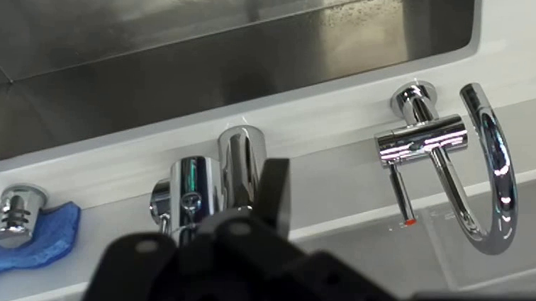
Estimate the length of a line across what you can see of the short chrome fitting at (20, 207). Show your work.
Real size ≈ 6.9 cm
Endpoints: (6, 248), (28, 185)
Apparent size = √((28 - 6)² + (248 - 185)²) = 67 px
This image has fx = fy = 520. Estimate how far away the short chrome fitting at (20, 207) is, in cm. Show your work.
Distance from the camera = focal length · real size / apparent size = 520 · 6.9 / 67 = 53.6 cm
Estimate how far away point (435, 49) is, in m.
0.610
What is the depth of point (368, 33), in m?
0.657
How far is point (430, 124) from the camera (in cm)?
54.9
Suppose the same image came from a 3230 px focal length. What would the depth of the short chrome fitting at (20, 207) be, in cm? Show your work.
Distance from the camera = focal length · real size / apparent size = 3230 · 6.9 / 67 = 332.6 cm
